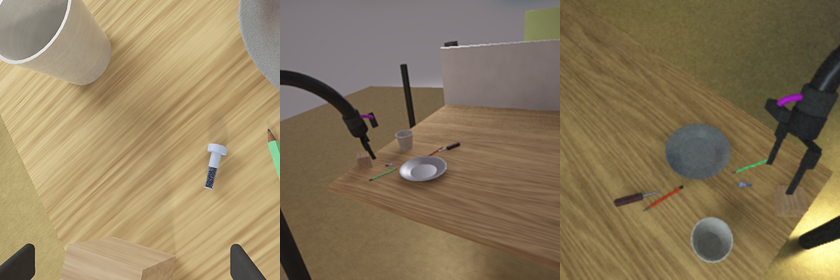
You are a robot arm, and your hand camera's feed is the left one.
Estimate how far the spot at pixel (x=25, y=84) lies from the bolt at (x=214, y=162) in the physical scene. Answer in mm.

249

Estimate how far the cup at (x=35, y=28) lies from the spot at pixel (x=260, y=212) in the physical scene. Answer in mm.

271

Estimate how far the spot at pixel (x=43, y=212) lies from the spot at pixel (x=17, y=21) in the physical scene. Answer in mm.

1305

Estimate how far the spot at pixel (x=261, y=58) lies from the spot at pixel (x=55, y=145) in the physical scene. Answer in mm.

219

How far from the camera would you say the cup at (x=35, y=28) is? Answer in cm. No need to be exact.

30

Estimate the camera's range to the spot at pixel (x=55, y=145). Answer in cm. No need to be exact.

32

